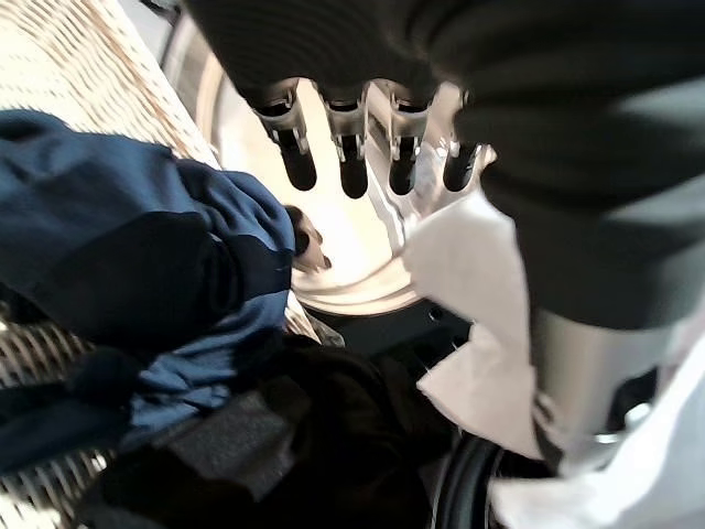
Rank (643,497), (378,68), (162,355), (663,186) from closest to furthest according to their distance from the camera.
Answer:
(663,186)
(378,68)
(643,497)
(162,355)

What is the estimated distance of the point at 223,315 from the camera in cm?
18.2

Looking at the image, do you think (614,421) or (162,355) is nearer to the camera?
(614,421)

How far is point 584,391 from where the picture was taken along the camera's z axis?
0.271ft

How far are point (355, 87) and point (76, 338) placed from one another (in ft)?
0.693

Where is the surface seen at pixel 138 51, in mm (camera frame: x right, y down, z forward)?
(-162, -170, 251)

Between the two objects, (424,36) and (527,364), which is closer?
(424,36)

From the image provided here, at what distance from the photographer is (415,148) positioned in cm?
15.4

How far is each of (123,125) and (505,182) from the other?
30.1 centimetres

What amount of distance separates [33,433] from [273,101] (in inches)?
6.81

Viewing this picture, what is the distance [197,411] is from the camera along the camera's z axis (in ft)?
0.568

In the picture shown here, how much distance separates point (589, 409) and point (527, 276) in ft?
0.132

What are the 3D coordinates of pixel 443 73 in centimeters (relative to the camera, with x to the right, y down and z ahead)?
(1.6, -4.0, 6.5)

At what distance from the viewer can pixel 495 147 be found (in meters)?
0.063

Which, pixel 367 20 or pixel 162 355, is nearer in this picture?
pixel 367 20

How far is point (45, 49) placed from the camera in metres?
0.249

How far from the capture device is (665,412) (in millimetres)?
118

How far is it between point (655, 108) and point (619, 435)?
0.082m

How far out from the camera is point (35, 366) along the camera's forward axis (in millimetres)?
183

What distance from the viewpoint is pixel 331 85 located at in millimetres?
90

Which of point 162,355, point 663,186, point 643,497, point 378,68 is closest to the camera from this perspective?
point 663,186

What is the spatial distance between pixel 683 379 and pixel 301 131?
16.4cm

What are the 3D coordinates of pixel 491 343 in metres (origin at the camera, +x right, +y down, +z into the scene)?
(0.053, 0.024, 0.139)
